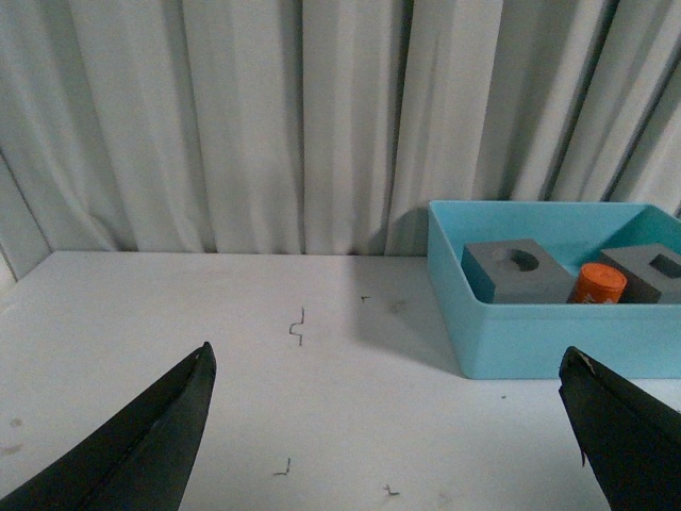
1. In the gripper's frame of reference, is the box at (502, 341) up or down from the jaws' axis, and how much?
19.8 cm down.
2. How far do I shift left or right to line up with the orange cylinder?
27.0 cm to the right.
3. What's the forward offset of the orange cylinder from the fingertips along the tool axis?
Approximately 29.8 cm.
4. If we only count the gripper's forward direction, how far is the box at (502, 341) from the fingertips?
Approximately 23.4 cm.
